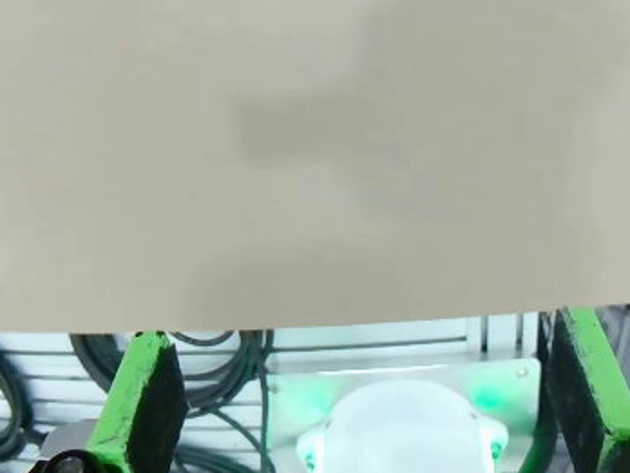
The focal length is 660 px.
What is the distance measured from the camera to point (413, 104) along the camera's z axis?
11.87 inches

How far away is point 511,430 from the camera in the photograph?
21.71 inches

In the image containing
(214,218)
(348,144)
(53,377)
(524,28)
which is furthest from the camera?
(53,377)

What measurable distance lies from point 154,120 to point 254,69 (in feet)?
0.188

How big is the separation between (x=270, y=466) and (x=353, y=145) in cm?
40.9

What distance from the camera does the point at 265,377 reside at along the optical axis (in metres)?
0.559

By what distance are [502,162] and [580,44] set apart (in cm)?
6.9

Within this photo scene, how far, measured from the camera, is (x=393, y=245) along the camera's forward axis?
0.335m

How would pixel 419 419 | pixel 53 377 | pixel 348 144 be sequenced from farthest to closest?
1. pixel 53 377
2. pixel 419 419
3. pixel 348 144

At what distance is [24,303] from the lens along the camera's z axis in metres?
0.375

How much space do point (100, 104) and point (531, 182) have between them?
219 millimetres

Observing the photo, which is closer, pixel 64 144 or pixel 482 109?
pixel 482 109

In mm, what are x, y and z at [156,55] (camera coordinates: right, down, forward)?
(-77, -86, 300)

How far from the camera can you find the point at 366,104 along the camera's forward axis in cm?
30.3

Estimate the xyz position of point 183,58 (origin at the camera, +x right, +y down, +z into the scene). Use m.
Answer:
(-0.063, -0.083, 0.300)

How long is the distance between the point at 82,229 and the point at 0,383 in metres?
0.340

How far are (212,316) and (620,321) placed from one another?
1.259 m

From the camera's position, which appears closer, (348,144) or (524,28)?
(524,28)

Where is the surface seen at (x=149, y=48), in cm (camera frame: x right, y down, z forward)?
(-8.0, -8.9, 29.9)

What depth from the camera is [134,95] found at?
1.018 feet

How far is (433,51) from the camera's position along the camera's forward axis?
28.9cm

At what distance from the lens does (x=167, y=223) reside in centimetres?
34.1
